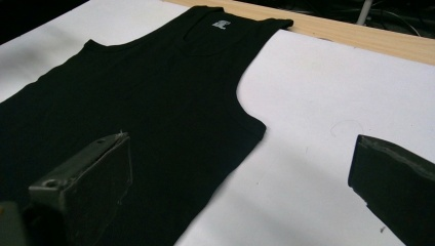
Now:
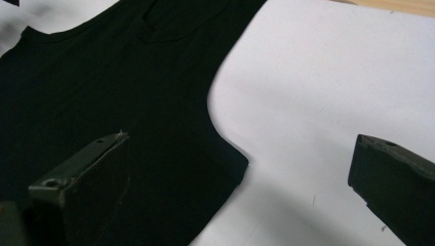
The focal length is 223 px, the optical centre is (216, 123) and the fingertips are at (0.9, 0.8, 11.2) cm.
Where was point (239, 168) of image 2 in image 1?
[260, 130]
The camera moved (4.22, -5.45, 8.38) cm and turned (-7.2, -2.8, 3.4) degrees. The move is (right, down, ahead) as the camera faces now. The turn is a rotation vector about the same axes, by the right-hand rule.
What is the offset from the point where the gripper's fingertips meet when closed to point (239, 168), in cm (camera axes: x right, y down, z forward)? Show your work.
Match in image 1: (260, 130)
Lens distortion: small
Without the rotation = (260, 130) rotated by (7.2, 2.8, -3.4) degrees = (271, 99)
Disparity in y = 99 - 168 = -69 px
Pixels from centre = 99 - 123 = -24 px
Depth = (focal length * move down - pixels from centre * move ahead) / disparity = (223 * (-5.45) - (-24) * 8.38) / (-69) = (-1215.35 - (-201.12)) / (-69) = -1014.23 / (-69) = 14.7 cm
Right of the camera = (x - centre x) * depth / focal length = (239 - 216) * 14.7 / 223 = 1.5 cm
Down from the camera = (y - centre y) * depth / focal length = (168 - 123) * 14.7 / 223 = 3.0 cm
From the fingertips = (right, down, depth) - fingertips = (1.5, 3.0, 14.7) - (0.9, 0.8, 11.2) = (0.6, 2.2, 3.5) cm
Between the fingers? no
